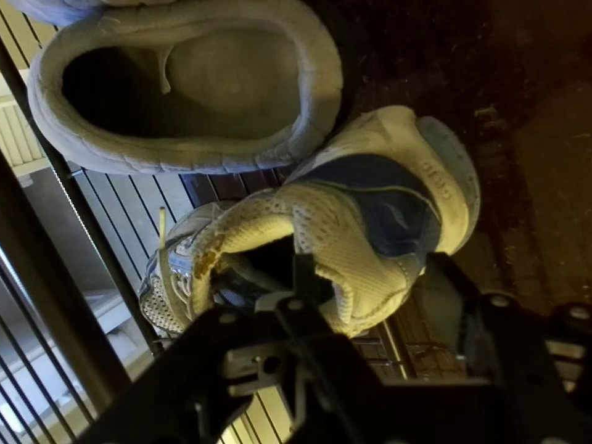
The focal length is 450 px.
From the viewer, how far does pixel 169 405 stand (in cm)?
8.6

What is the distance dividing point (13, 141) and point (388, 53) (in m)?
1.281

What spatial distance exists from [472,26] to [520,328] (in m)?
0.282

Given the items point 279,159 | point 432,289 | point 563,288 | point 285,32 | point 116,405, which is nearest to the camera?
point 116,405

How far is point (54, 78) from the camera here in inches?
9.09

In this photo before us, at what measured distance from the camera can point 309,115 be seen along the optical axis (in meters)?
0.212

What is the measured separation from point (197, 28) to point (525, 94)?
0.768ft

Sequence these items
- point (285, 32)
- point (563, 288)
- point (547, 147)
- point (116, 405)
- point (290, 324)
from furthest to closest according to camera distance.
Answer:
point (563, 288) > point (547, 147) > point (285, 32) > point (290, 324) > point (116, 405)

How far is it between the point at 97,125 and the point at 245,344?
0.191 m

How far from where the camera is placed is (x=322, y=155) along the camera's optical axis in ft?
0.709

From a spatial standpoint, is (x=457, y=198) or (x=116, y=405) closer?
(x=116, y=405)

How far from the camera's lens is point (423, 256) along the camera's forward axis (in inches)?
8.16

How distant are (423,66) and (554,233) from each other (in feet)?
0.539

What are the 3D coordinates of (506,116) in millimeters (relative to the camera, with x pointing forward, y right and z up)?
(337, 156, 78)

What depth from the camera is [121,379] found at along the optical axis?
0.149m

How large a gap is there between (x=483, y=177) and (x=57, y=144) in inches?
12.07

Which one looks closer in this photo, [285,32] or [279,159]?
[285,32]

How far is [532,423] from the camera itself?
0.074 meters

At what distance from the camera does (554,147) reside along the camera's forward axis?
329mm

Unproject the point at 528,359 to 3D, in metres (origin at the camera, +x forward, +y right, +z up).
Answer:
(0.094, 0.048, -0.028)

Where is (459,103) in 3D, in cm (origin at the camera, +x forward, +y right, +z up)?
(35.1, 12.6, 9.1)

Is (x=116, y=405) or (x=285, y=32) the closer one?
(x=116, y=405)

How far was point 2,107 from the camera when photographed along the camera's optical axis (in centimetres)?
124.2
